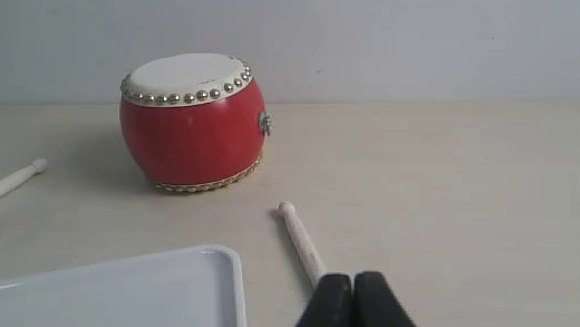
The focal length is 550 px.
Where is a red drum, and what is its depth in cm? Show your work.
Location: (195, 122)
Endpoints: (128, 145), (261, 97)
Span in the image = √((261 − 128)² + (145 − 97)²) = 141 px
True span ≈ 13.4 cm
Depth = focal length × true span ÷ span in the image = 550 × 13.4 ÷ 141 = 52.3 cm
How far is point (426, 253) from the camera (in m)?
0.442
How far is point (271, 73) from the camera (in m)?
0.706
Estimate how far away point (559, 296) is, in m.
0.395
